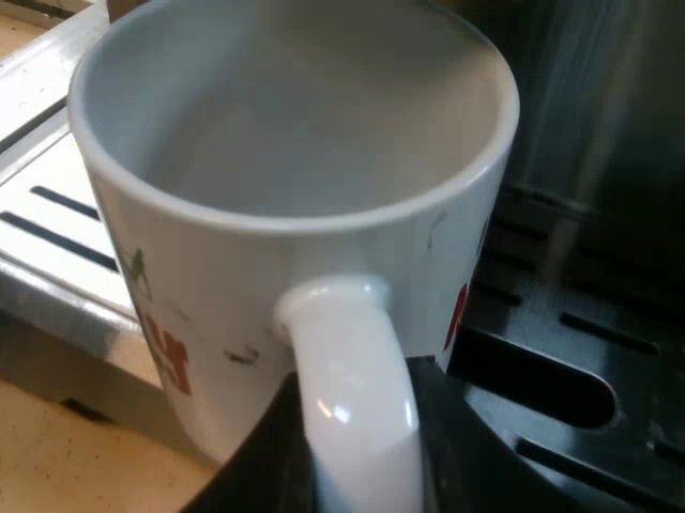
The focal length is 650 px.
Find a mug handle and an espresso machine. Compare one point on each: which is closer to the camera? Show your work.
Mug handle: pixel (360, 414), depth ≈ 9.1 cm
Espresso machine: pixel (564, 387), depth ≈ 20.8 cm
Comparison: 9.1 < 20.8
Closer: mug handle
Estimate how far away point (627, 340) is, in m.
0.21
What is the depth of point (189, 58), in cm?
15.4
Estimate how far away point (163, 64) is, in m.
0.15
